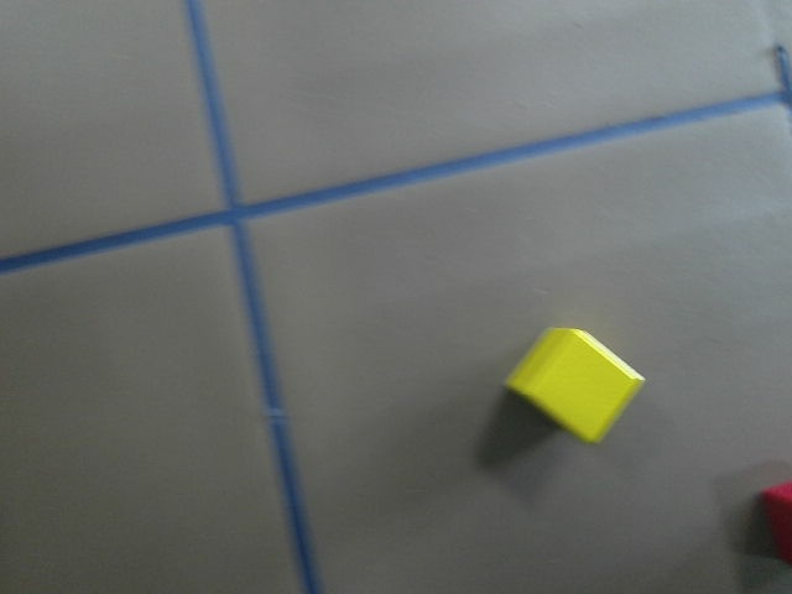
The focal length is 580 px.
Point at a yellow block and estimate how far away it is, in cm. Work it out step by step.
Location: (571, 374)
Edges: (532, 348), (620, 412)
Size in the image = sqrt((620 - 532)^2 + (412 - 348)^2) = 109 px
Real size ≈ 6.8 cm
Distance from the camera = focal length * real size / size in the image = 580 * 6.8 / 109 = 36.2 cm
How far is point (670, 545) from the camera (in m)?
0.383
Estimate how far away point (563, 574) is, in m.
0.377
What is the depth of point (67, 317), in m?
0.368
